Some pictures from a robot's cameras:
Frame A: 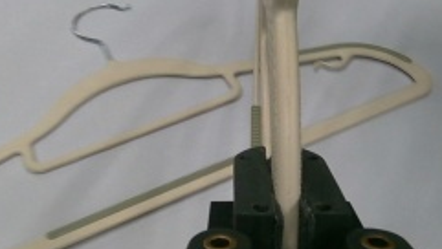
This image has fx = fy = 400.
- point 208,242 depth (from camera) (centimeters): 7.1
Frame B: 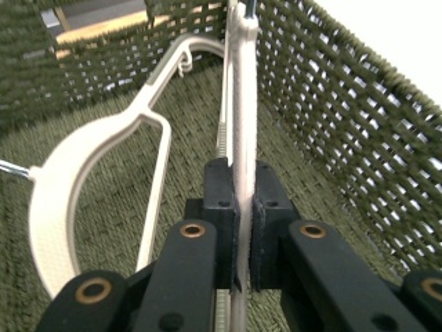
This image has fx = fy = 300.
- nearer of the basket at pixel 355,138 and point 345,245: point 345,245
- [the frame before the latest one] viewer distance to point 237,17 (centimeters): 35.0
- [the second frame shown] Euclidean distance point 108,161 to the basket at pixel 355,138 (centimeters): 20.4
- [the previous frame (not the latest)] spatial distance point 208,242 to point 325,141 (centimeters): 20.8
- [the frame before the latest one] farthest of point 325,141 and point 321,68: point 321,68
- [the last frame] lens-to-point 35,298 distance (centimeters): 20.6
